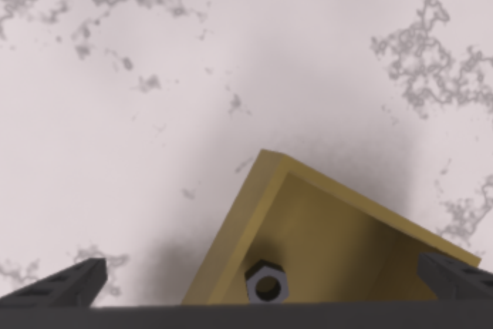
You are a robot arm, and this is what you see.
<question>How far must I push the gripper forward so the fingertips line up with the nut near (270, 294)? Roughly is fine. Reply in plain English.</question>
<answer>The fingertips would come level with the nut near (270, 294) after a forward move of 5 centimetres.</answer>
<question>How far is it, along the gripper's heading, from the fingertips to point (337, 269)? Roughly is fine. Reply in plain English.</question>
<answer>In the pointing direction, the distance still to close between the jaws and point (337, 269) is 6 centimetres.</answer>
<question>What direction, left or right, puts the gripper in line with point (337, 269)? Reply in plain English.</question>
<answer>To reach point (337, 269), the hand has to go right.</answer>
